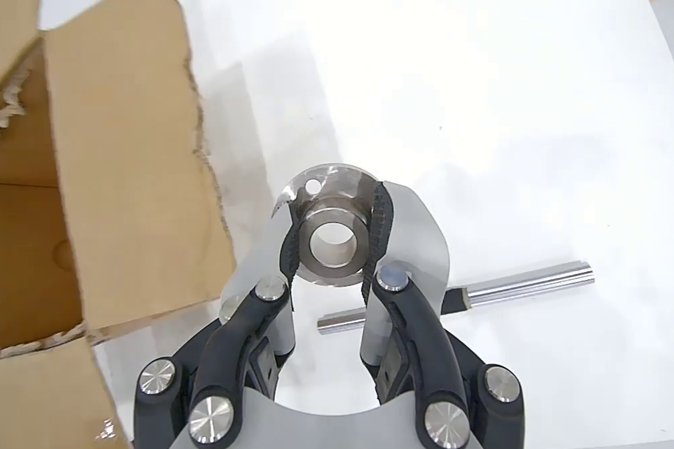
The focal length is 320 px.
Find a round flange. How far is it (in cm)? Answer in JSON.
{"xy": [330, 194], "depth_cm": 11.7}
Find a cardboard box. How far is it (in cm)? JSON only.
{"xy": [79, 220], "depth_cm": 21.0}
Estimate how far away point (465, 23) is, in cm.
26.9
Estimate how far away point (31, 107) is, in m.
0.29
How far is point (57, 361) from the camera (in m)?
0.21
